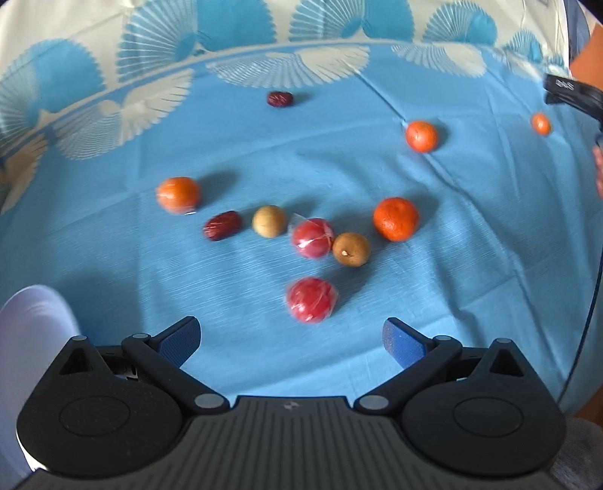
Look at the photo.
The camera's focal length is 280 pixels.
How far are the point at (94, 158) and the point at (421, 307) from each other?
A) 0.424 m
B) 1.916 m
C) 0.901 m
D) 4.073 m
A
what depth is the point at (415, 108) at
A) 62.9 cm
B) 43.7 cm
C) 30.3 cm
C
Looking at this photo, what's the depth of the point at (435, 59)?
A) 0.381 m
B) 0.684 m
A
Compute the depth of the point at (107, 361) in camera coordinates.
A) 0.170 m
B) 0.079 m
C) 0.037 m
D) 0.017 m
B
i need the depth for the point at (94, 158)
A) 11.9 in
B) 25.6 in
A
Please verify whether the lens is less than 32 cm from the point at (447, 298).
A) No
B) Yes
B
